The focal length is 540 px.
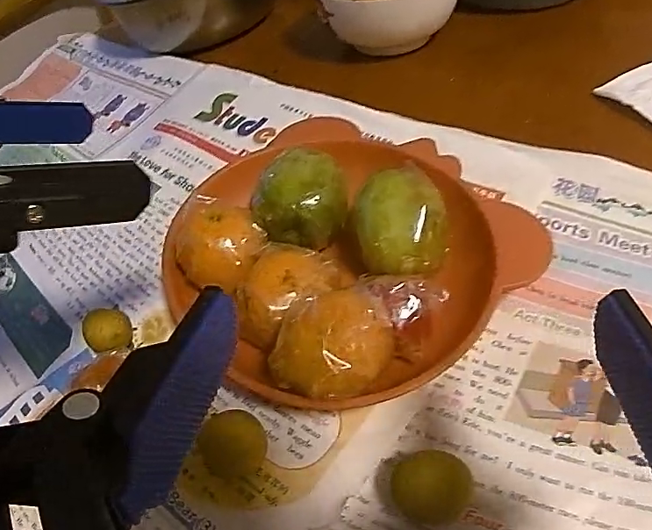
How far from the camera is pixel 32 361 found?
24.7 centimetres

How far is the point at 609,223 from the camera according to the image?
230 mm

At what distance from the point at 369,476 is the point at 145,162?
24.0cm

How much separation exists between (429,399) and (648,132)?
0.668 feet

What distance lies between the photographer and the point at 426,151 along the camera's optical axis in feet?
0.825

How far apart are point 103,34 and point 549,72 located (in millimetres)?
444

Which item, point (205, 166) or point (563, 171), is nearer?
point (563, 171)

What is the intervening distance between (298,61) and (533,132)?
0.632 feet

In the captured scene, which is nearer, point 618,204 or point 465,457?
point 465,457

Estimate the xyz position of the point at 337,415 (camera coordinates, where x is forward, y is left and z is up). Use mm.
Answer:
(203, -3, -58)

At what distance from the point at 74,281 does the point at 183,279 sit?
0.284 feet

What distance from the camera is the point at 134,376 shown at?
0.089m

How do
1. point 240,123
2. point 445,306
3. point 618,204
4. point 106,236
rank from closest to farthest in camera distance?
point 445,306 → point 618,204 → point 106,236 → point 240,123

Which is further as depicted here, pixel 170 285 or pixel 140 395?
pixel 170 285

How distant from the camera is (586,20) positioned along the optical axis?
0.357 metres

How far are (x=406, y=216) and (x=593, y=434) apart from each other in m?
0.112

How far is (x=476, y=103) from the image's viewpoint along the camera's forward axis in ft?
1.027

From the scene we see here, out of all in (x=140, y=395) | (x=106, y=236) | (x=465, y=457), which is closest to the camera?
(x=140, y=395)

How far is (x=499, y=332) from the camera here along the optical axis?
21.1 cm

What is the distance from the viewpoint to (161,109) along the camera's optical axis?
0.373 meters

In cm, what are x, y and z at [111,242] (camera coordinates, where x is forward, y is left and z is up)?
(29.0, 12.2, 0.8)

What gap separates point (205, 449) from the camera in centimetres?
18.7

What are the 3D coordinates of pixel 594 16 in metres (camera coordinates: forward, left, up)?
(0.361, -0.215, 0.196)
